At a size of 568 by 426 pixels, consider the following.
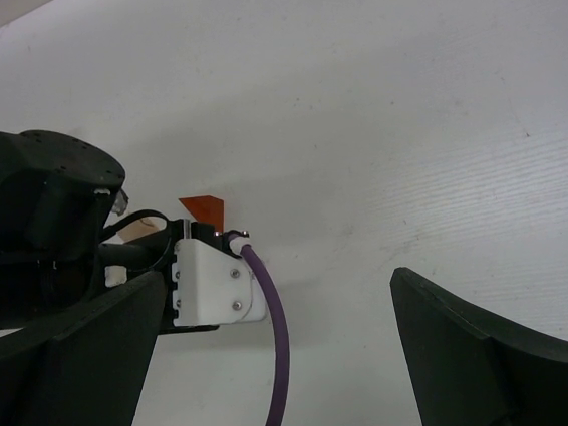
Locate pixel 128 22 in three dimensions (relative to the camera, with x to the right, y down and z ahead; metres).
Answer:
(-0.212, -0.261, 0.552)

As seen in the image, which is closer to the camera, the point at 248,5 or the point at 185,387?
the point at 185,387

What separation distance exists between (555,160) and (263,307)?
27.6cm

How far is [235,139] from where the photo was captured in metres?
0.46

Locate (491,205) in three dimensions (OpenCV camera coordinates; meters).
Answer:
(0.183, -0.006, 0.344)

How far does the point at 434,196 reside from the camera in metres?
0.36

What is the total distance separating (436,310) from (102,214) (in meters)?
0.19

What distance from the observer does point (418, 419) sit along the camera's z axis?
33.7 centimetres

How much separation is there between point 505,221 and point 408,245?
0.08 metres

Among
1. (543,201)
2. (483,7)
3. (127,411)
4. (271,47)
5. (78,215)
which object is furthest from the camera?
(271,47)

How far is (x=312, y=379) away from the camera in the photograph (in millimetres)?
379

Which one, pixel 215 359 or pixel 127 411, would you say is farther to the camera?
pixel 215 359

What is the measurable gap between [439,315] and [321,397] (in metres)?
0.31

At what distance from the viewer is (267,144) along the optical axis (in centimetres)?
44.0

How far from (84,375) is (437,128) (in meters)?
0.36

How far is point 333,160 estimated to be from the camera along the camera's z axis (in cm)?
40.7

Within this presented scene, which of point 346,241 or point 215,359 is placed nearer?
point 346,241

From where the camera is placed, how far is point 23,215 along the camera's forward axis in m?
0.20

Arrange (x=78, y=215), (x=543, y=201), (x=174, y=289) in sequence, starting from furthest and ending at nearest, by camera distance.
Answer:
(x=543, y=201) > (x=174, y=289) > (x=78, y=215)

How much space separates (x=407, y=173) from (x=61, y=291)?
0.30 m

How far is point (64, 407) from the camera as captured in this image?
84mm

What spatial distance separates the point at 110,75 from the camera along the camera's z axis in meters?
0.55

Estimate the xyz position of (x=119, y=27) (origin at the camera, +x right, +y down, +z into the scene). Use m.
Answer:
(-0.227, -0.257, 0.557)
